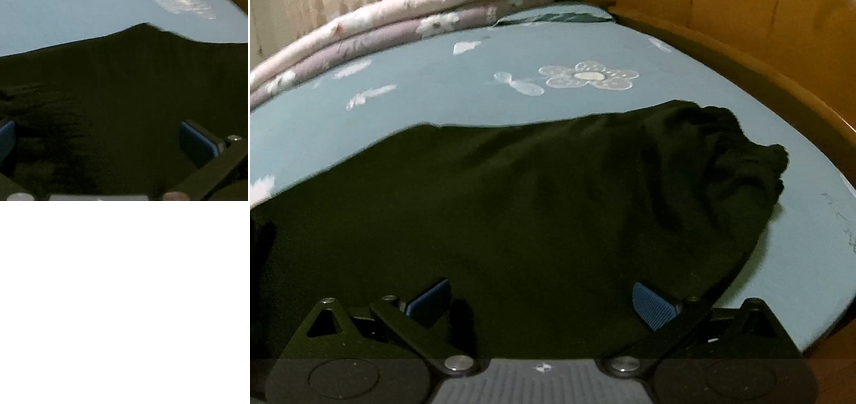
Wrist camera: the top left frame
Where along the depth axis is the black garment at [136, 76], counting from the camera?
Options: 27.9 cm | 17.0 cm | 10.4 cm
27.9 cm
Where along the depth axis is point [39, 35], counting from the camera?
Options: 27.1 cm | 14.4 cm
27.1 cm
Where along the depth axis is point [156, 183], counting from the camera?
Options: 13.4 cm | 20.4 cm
20.4 cm
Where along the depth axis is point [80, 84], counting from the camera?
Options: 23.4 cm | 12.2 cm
23.4 cm
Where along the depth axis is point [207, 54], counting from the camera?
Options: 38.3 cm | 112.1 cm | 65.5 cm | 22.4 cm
38.3 cm
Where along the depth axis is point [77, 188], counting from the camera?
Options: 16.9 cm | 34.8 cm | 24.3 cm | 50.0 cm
16.9 cm
